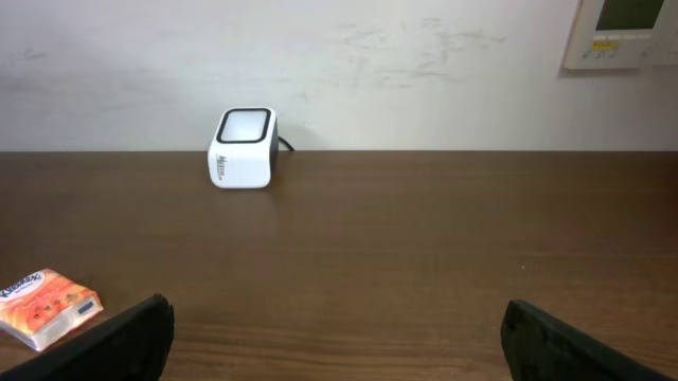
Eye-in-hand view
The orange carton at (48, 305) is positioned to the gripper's left.
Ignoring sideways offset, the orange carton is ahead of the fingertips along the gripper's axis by 15 centimeters.
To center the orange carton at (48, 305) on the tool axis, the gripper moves 24 centimeters left and 14 centimeters down.
